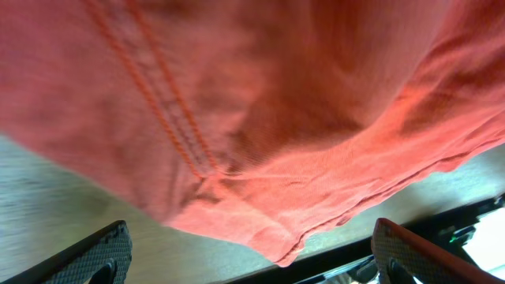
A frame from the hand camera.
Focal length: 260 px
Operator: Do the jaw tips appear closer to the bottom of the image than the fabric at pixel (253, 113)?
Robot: yes
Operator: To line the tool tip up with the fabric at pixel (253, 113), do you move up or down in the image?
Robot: up
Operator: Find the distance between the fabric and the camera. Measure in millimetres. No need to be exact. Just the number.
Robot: 87
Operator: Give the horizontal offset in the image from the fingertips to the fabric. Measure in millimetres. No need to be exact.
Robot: right 1
